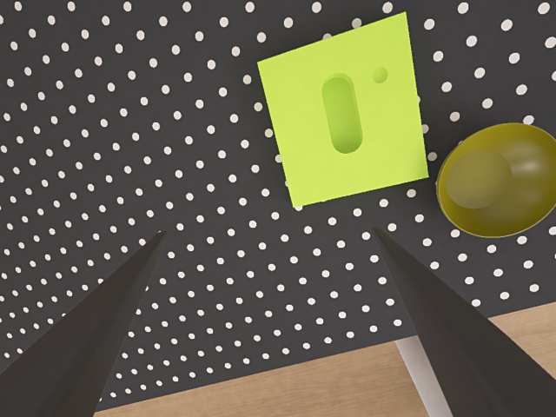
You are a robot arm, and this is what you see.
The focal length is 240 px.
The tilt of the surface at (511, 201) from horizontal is 43°.
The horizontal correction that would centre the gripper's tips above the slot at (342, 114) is 4 in.
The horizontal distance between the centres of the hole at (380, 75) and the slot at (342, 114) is 2 in.
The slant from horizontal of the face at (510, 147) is 43°.
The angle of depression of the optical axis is 76°.
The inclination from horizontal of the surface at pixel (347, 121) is 0°.
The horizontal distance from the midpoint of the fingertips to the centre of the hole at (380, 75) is 7 in.
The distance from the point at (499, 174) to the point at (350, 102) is 8 in.
